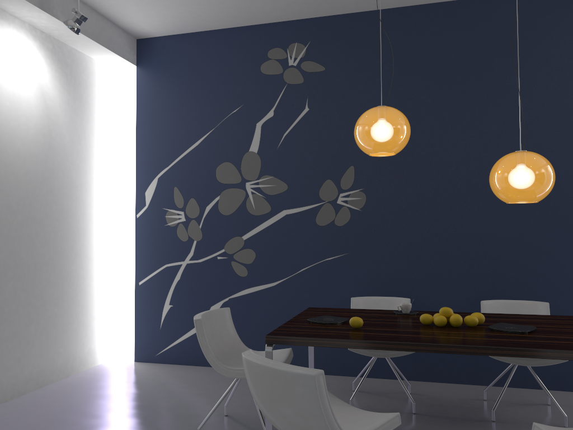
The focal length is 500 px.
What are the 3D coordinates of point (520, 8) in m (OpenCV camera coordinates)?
(2.09, -1.84, 4.43)

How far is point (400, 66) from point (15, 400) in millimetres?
4454

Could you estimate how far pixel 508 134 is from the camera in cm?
442

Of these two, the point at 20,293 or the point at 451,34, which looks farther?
the point at 451,34

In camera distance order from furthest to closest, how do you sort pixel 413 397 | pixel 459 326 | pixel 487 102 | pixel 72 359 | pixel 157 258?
pixel 157 258 → pixel 72 359 → pixel 487 102 → pixel 413 397 → pixel 459 326

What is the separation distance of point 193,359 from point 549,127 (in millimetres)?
4039

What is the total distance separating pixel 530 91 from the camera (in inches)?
173

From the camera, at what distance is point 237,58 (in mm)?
5126

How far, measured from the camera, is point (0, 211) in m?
4.01

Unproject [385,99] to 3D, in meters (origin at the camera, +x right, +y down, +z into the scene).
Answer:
(0.94, -1.10, 4.71)

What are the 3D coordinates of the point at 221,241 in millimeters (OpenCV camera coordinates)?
(-664, 273, 5095)

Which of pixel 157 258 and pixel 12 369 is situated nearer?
pixel 12 369

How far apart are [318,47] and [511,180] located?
2704 mm

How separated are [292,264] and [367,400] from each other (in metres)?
1.46

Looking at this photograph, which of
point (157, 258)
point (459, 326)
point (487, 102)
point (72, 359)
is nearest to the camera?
point (459, 326)

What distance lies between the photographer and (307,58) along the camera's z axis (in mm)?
4929

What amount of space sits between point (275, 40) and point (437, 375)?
11.8 ft

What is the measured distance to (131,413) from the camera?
12.3 feet

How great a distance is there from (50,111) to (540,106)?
4.41 metres

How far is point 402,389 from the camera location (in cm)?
429

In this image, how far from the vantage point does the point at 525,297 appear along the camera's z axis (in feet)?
14.2

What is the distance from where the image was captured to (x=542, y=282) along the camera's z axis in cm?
430
